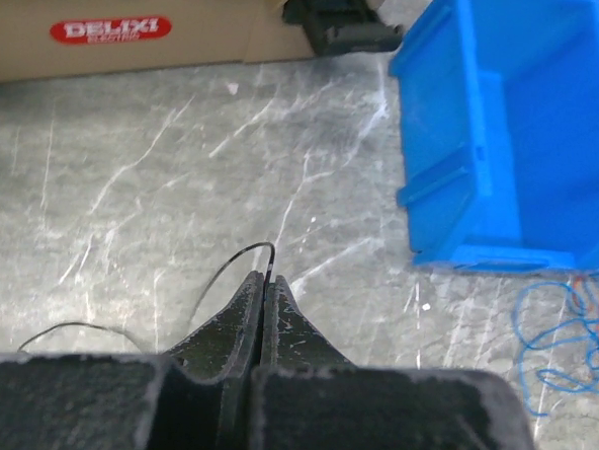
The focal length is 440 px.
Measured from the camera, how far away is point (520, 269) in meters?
0.39

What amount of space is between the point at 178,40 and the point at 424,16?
0.677 feet

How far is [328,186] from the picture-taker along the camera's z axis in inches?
15.39

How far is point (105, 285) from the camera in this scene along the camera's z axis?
1.038ft

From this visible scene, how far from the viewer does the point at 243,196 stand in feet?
1.20

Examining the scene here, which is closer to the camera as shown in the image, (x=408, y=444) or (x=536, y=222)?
(x=408, y=444)

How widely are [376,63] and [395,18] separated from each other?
6.3 centimetres

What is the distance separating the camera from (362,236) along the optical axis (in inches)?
15.32

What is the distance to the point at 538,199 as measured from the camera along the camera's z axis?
0.42m

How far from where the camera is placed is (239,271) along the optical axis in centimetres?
34.9

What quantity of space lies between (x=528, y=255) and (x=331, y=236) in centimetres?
16.6

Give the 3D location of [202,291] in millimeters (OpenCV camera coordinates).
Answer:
(-75, 51, 336)

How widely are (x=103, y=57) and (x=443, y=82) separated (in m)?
0.27

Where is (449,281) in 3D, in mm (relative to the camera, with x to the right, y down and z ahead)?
(138, 52, 405)

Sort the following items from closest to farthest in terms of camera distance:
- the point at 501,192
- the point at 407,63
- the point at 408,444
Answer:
the point at 408,444 < the point at 407,63 < the point at 501,192

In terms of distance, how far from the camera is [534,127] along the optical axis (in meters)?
0.43

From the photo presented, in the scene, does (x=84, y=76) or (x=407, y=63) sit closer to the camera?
(x=84, y=76)

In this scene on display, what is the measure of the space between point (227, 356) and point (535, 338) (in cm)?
42.4

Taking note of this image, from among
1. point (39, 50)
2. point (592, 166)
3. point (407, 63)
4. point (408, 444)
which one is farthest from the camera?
point (407, 63)

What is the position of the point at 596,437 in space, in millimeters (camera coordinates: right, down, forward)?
(280, 200, 412)

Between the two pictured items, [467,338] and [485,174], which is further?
[467,338]

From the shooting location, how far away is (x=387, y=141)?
16.60 inches
